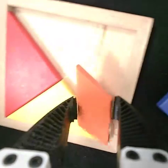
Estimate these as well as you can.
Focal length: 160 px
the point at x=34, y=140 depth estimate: 8.8 cm
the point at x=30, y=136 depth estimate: 9.1 cm
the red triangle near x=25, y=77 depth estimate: 14.4 cm
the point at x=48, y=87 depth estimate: 14.3 cm
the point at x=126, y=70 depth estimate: 13.4 cm
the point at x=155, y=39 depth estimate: 12.6 cm
